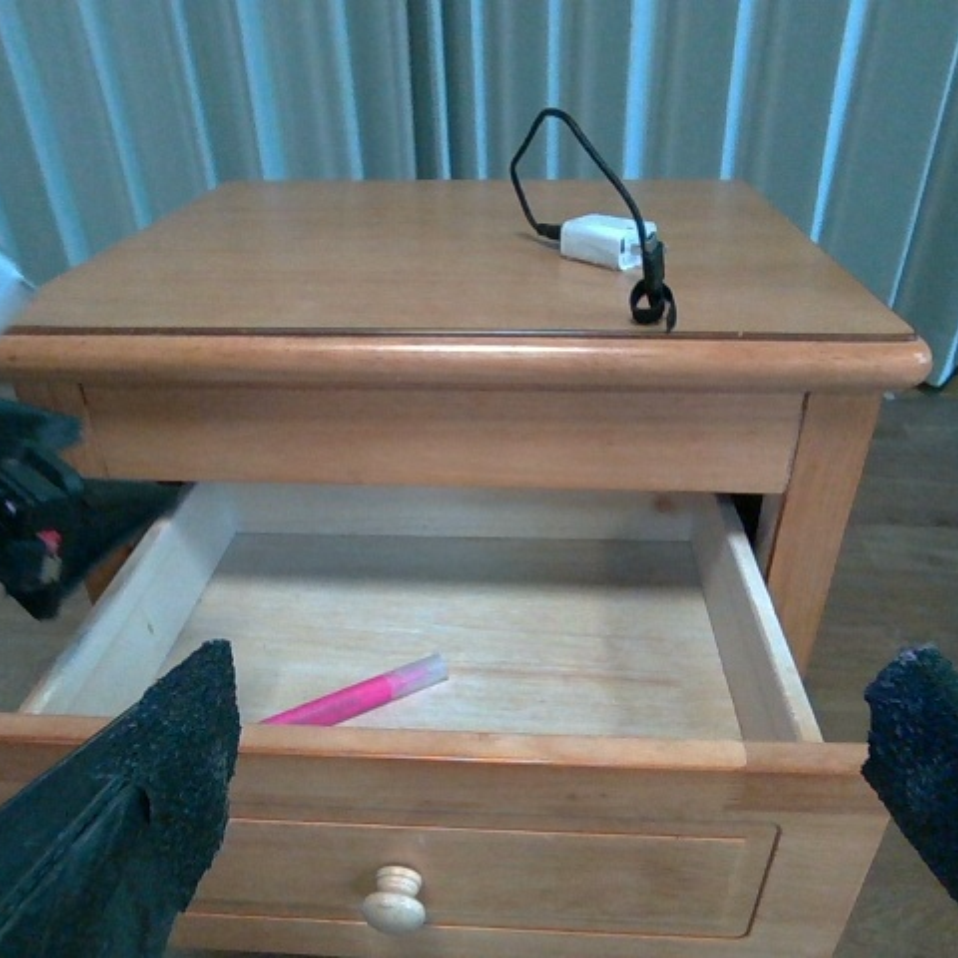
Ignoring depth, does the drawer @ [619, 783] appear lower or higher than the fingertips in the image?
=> lower
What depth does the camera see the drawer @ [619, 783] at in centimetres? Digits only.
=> 28.4
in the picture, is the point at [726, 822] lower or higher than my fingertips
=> lower
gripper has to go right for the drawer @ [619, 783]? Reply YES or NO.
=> YES
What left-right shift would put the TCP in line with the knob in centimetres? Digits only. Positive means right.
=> -4.2
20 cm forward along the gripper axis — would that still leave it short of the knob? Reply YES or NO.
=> NO
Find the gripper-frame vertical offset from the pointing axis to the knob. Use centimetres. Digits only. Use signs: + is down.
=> 22.3
